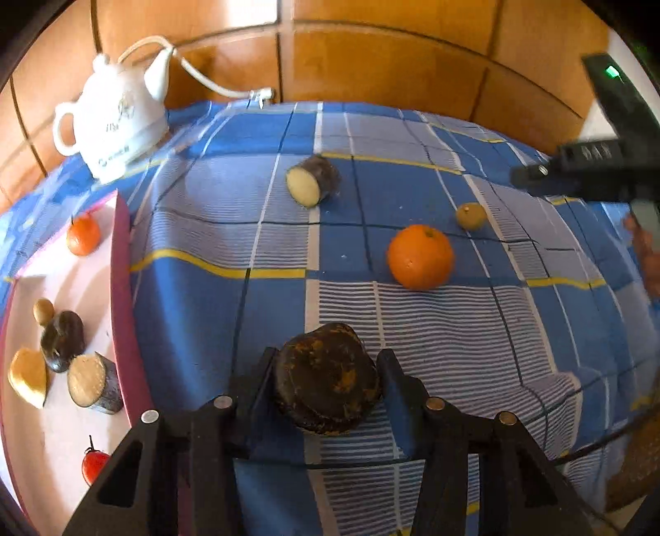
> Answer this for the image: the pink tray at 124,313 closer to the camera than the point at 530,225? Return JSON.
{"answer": true}
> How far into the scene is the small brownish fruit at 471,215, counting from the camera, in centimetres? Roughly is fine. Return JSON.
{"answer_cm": 18}
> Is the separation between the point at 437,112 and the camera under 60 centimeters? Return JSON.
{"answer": true}
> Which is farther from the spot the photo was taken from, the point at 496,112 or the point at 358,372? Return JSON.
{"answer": "point at 496,112"}
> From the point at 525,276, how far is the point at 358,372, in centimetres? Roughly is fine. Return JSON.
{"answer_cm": 18}
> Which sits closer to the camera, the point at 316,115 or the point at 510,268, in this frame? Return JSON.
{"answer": "point at 510,268"}
